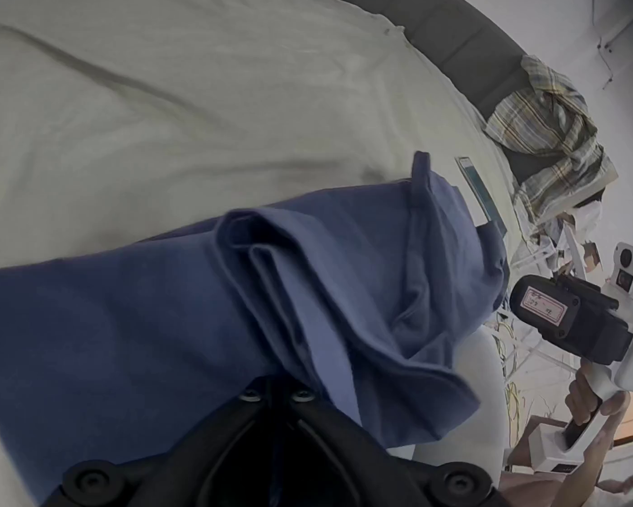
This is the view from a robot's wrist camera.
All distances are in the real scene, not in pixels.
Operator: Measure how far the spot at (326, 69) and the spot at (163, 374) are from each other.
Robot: Close to 34.4 cm.
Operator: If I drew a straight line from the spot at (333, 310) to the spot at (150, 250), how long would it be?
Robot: Around 9.2 cm.
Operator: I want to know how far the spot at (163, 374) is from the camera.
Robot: 9.4 cm or so.
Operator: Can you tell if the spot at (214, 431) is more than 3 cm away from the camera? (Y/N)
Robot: Y
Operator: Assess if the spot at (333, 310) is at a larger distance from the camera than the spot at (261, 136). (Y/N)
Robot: N
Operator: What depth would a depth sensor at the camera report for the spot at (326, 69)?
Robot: About 26.9 cm from the camera.
